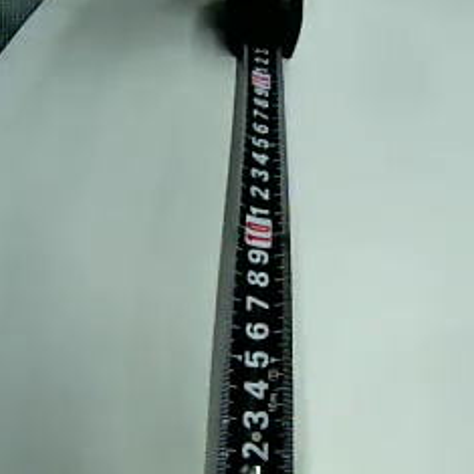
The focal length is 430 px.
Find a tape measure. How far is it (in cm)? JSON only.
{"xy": [255, 414], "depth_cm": 13.0}
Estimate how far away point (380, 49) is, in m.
0.241
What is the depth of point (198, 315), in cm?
15.7
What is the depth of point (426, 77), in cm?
23.0
